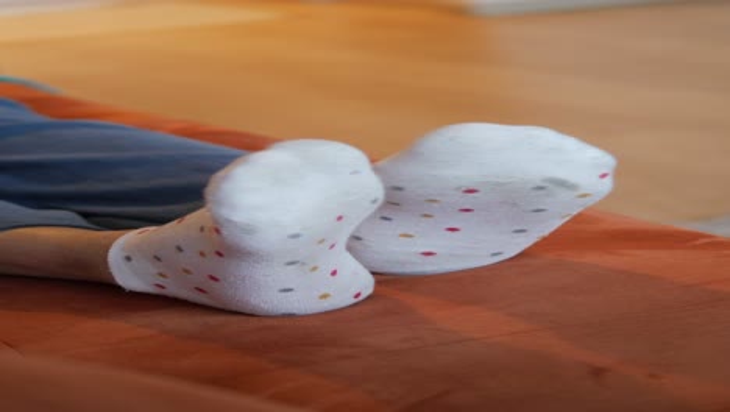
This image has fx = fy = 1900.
Estimate how far from the lens the white polka dot sock at 262,234 is.
A: 960 millimeters B: 1404 millimeters
Answer: A
Judging from the image, how far is the white polka dot sock at 262,234 from the spot at pixel 2,301?
A: 204 millimeters B: 295 millimeters
Answer: A
What is the distance between the spot at pixel 200,247 and the spot at pixel 304,217, measured point to point?
A: 77 millimeters B: 151 millimeters
Answer: A
please estimate depth for the spot at pixel 304,217
A: 2038 millimeters B: 967 millimeters C: 459 millimeters D: 218 millimeters
Answer: B
Find the depth of the spot at pixel 443,189.
A: 1747 millimeters B: 1057 millimeters
Answer: B
Camera distance of the spot at pixel 200,247?
A: 1957 millimeters B: 3772 millimeters C: 1016 millimeters
Answer: C
How far is the spot at pixel 2,301 from where the picture was taken?
A: 1085 millimeters B: 676 millimeters
Answer: A
